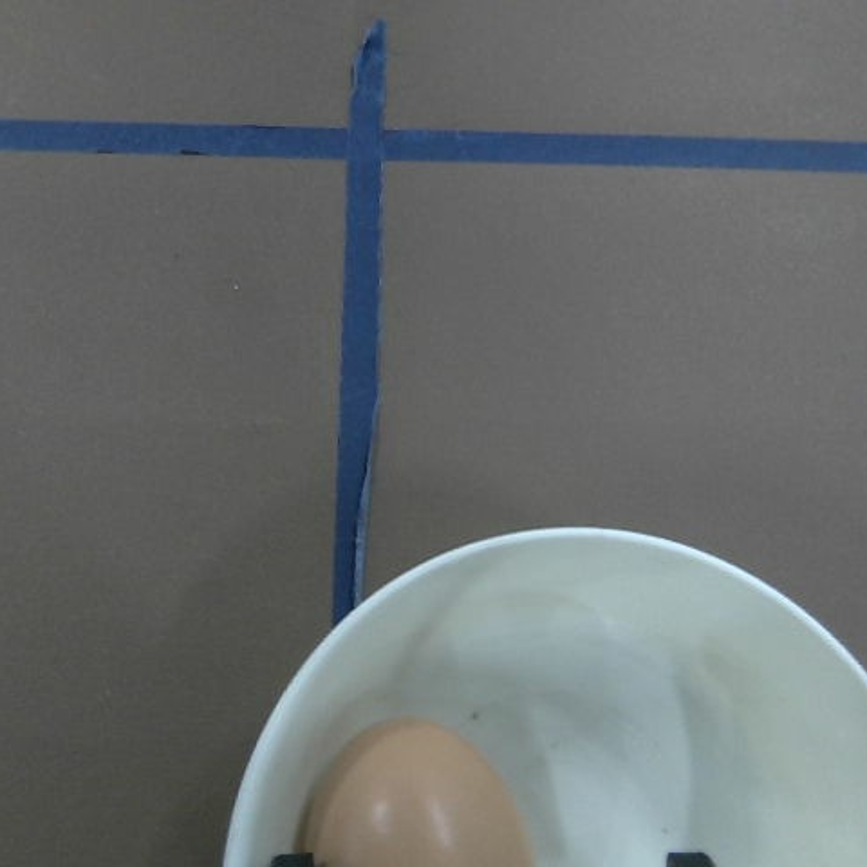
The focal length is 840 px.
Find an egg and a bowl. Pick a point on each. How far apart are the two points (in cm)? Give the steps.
Egg: at (412, 799), depth ≈ 15.2 cm
Bowl: at (660, 708), depth ≈ 18.3 cm
Offset across the image ≈ 5.4 cm
Depth offset = 18.3 − 15.2 = 3.1 cm
Distance = √(offset across the image² + depth offset²) = √(5.4² + 3.1²) = 6.2 cm
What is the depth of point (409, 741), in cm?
16.1
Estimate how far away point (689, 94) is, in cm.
23.6
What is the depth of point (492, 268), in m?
0.219
